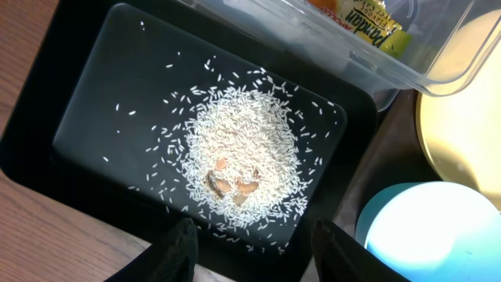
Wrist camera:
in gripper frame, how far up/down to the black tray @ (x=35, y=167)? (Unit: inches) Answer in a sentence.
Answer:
The up/down offset of the black tray @ (x=35, y=167) from the tool axis, in the gripper frame, is 1.9 inches down.
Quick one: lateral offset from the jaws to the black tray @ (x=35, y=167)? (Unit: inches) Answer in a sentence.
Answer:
The off-center distance of the black tray @ (x=35, y=167) from the gripper centerline is 7.7 inches to the left.
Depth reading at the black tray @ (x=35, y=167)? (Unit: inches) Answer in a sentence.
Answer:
From the viewpoint of this photo, the black tray @ (x=35, y=167) is 8.9 inches away.
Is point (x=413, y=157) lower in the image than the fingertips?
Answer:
No.
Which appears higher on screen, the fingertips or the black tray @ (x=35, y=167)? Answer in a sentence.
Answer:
The black tray @ (x=35, y=167) is higher in the picture.
